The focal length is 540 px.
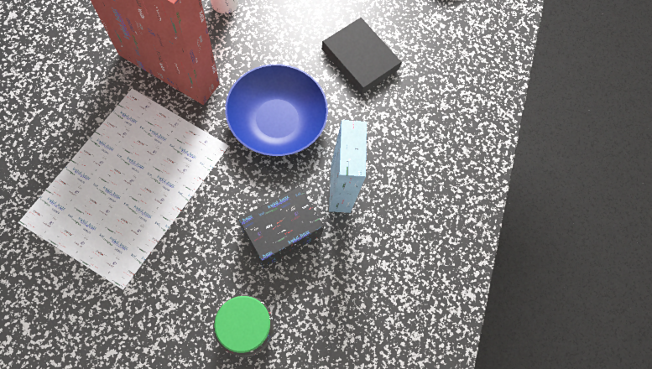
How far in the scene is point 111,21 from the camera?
881 mm

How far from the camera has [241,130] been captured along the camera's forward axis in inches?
37.36

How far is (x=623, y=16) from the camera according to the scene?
217.5cm

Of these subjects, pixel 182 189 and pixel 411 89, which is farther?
pixel 411 89

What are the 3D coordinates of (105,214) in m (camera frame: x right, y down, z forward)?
(-0.368, 0.050, 0.903)

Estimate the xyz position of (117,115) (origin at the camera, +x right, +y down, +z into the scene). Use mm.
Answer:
(-372, -123, 963)

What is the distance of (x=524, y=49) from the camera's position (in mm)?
1076

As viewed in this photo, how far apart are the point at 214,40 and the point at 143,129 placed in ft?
0.72

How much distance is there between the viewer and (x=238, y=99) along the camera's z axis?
3.165ft

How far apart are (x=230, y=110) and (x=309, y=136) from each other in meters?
0.14

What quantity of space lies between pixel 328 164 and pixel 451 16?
0.41 meters

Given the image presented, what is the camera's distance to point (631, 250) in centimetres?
184.7

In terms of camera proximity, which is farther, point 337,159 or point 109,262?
point 109,262

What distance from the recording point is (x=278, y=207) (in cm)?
86.3

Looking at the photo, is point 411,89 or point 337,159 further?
point 411,89

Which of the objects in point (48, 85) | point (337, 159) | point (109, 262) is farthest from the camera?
point (48, 85)

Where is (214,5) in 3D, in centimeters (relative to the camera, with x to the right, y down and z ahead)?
(-21.3, -34.3, 102.9)

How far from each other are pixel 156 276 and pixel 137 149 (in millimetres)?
227

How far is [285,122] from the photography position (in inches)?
38.55

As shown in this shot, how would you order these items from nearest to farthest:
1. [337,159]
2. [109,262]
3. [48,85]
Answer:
[337,159]
[109,262]
[48,85]

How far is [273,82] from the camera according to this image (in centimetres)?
98.9

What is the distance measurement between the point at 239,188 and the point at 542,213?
4.268 ft

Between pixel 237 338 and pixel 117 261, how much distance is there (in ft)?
0.86
